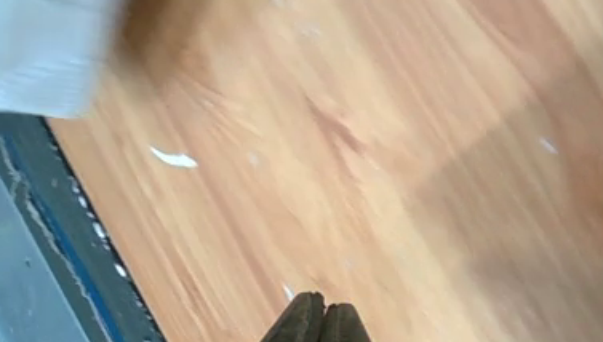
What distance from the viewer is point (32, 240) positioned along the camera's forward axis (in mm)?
475

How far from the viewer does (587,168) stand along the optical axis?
123 mm

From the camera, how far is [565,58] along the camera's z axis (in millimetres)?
120

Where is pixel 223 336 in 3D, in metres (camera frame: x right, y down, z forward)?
(-0.032, 0.069, 0.284)

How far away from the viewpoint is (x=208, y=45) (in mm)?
214

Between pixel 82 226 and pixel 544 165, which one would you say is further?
pixel 82 226

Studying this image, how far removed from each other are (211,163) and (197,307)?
3.32 inches

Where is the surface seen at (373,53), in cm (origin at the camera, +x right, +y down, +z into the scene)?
(1.7, -2.6, 15.8)

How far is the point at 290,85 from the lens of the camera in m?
0.188

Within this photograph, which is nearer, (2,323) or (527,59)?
(527,59)

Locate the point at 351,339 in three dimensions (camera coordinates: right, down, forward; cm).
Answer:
(0.9, 2.9, 11.5)

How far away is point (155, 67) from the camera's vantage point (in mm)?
248

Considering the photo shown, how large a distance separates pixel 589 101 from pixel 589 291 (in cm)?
3.9

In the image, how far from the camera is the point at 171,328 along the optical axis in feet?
1.082

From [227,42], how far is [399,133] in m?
0.070

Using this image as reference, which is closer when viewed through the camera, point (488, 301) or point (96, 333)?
point (488, 301)

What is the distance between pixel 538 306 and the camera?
143 millimetres

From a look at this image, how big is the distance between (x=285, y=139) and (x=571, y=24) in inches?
3.83

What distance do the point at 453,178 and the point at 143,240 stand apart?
0.658ft

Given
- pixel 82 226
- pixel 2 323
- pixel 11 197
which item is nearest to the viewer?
pixel 82 226

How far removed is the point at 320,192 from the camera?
19.4cm

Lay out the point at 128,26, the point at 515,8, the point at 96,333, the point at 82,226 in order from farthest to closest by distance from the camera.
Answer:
the point at 96,333, the point at 82,226, the point at 128,26, the point at 515,8

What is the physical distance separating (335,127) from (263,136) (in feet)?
0.115
